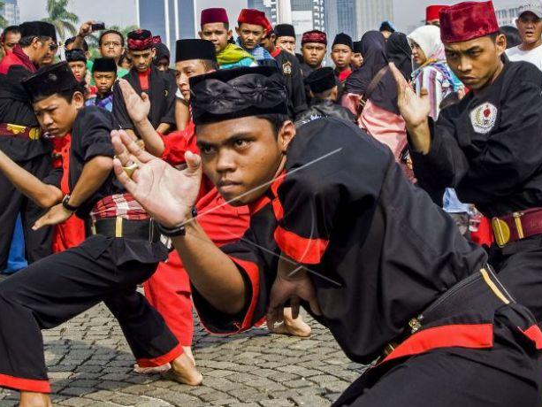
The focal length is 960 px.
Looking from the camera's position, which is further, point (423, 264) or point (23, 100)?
point (23, 100)

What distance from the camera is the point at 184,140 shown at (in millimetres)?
6109

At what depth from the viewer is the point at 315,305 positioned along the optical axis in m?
3.05

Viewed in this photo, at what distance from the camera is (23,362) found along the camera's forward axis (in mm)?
5043

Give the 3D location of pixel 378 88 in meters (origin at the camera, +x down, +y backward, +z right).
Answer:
(-0.92, -7.70, 0.86)

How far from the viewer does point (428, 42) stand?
317 inches

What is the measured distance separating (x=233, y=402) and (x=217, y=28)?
445 cm

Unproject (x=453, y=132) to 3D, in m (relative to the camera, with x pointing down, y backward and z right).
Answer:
(-0.36, -4.86, 0.92)

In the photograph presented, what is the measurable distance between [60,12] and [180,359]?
236 feet

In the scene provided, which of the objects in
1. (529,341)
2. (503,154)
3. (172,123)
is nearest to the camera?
(529,341)

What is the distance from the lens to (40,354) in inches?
201

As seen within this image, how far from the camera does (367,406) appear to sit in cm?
271

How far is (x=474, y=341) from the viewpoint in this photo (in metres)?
2.81

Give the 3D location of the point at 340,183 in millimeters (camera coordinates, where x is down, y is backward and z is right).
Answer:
(-56, -2726, 198)

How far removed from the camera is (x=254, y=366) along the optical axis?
6.14 meters

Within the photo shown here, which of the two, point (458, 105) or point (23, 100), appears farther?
point (23, 100)

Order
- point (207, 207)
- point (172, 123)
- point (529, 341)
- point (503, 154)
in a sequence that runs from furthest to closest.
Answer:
point (172, 123) → point (207, 207) → point (503, 154) → point (529, 341)

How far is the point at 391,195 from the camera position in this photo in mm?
2904

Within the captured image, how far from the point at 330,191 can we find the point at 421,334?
538 mm

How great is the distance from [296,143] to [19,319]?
2.71m

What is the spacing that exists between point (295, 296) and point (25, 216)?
288 inches

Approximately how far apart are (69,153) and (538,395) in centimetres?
378

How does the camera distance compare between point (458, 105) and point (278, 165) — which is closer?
point (278, 165)
